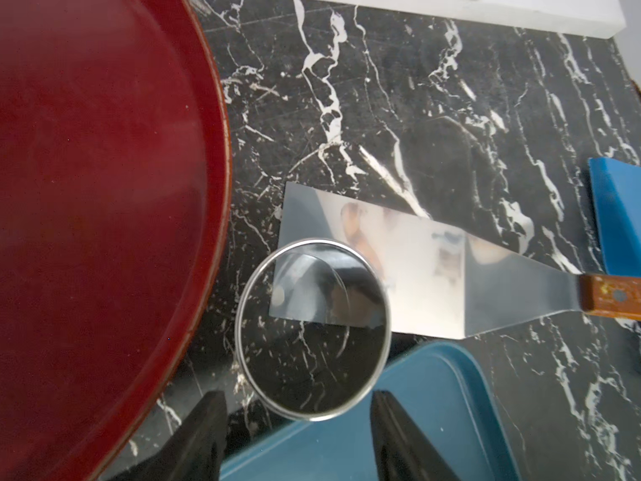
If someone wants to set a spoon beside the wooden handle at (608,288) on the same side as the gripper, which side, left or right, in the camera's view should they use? left
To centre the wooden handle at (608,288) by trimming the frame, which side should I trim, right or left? left
